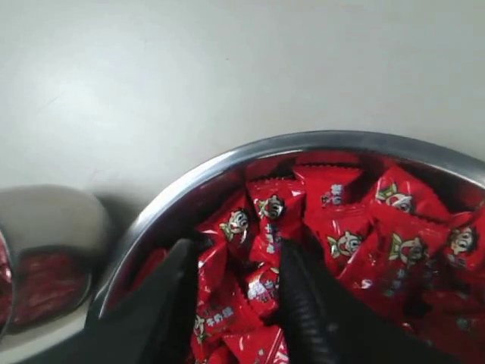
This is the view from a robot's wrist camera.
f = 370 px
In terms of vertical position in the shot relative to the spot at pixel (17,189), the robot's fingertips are further down.
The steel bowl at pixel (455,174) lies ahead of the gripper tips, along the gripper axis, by 2.1 cm.
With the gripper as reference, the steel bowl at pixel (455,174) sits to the right.
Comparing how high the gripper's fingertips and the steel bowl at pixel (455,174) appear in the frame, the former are lower.
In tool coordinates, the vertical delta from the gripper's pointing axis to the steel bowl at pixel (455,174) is 2.2 cm up.
